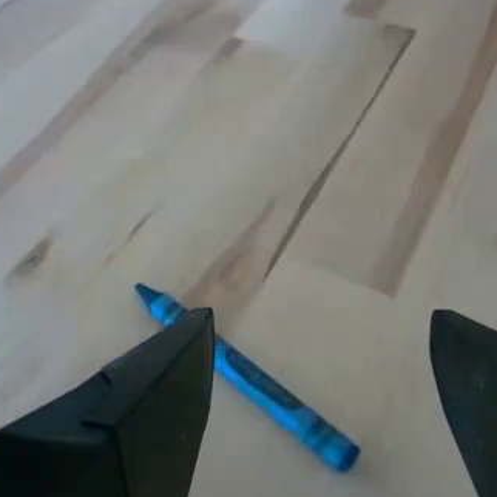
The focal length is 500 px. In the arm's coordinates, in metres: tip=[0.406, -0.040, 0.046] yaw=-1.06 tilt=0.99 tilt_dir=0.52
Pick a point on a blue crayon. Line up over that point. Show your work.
Blue crayon: at (307, 425)
Spot straight below the gripper: (315, 404)
Error right in the image ~ -0.003 m
Error up in the image ~ -0.007 m
Image right, in the arm's axes = (cos(yaw), sin(yaw)) = (cos(-1.06), sin(-1.06)) = (0.489, -0.872)
Image up, in the arm's axes = (-sin(yaw), cos(yaw)) = (0.872, 0.489)
Move = error right * image right + error up * image up = -0.003 * (0.489, -0.872) + (-0.007) * (0.872, 0.489) = (-0.008, -0.001) m
Goal = tip + move = (0.406, -0.040) + (-0.008, -0.001) = (0.398, -0.041) m
Length of the move = sqrt((-0.008)**2 + (-0.001)**2) = 0.008 m
Lined up before the move (within 0.02 m)? 0.008 < 0.02, so yes
